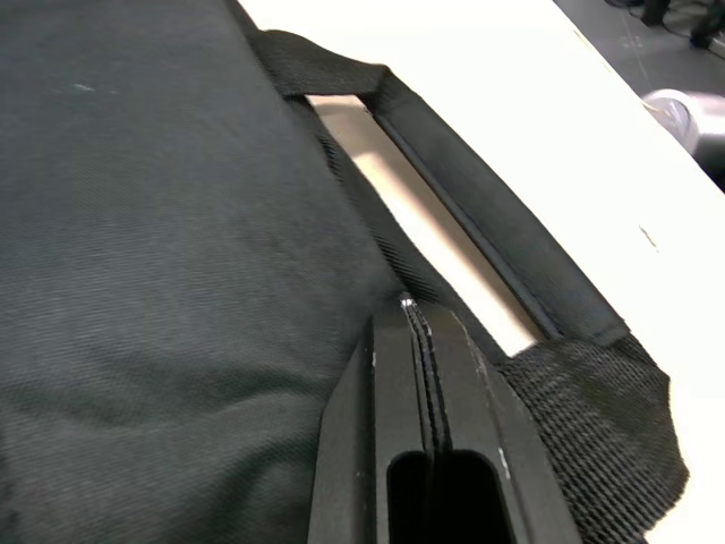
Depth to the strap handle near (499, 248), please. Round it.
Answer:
About 11 cm from the camera.
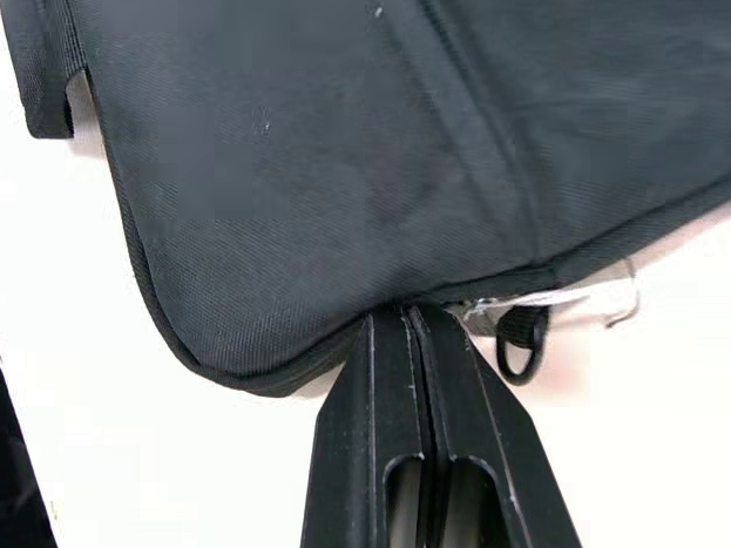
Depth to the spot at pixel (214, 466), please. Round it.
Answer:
About 13 cm from the camera.
